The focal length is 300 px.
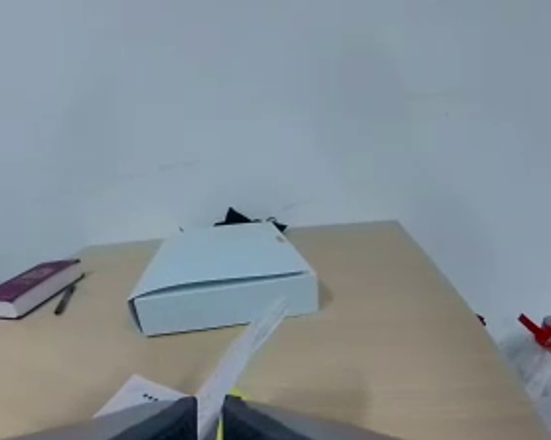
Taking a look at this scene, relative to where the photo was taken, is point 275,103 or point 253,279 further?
point 275,103

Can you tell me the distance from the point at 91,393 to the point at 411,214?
757mm

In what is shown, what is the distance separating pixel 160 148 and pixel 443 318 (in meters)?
0.77

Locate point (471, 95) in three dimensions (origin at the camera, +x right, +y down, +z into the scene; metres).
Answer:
(0.467, -0.295, 0.651)

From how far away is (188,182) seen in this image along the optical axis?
2.664ft

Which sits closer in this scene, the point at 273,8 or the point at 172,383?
the point at 172,383

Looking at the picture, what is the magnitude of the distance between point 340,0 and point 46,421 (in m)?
0.92

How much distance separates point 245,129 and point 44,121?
2.358ft

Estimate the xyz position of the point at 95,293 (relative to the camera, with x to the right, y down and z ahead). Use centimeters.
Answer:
(-35.6, 14.4, 51.2)

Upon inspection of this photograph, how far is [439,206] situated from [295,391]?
645mm

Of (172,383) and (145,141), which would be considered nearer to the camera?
(172,383)

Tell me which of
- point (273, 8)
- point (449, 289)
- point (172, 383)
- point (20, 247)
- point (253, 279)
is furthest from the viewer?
point (20, 247)

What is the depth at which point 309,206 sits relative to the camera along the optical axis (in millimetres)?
780

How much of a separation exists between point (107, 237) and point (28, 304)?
47.6 centimetres

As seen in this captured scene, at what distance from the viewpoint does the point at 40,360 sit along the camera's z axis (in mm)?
299

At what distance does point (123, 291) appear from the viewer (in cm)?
51.0

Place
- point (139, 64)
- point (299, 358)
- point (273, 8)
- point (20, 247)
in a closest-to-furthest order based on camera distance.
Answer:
point (299, 358) → point (273, 8) → point (139, 64) → point (20, 247)

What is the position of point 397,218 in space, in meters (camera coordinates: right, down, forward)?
(0.309, -0.008, 0.751)

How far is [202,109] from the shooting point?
751mm

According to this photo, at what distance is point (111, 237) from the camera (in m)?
0.89

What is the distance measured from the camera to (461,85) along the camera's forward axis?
64.9cm

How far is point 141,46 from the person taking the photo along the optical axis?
72.2 cm

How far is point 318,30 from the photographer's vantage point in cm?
66.3
